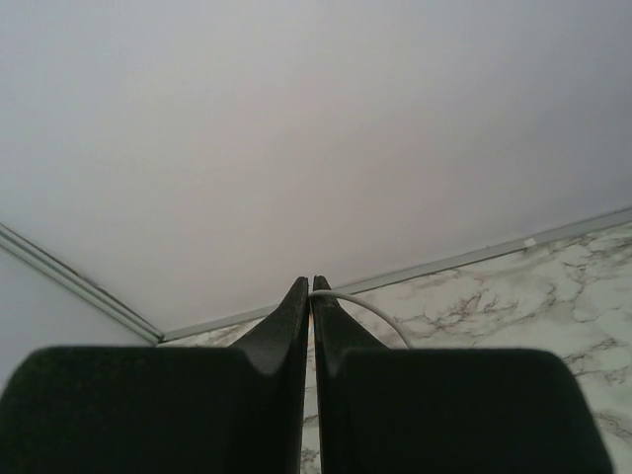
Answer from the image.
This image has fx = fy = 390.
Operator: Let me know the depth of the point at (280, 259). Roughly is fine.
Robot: around 776 millimeters
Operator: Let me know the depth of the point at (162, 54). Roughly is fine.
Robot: around 505 millimeters
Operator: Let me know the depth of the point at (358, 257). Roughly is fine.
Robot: around 748 millimeters
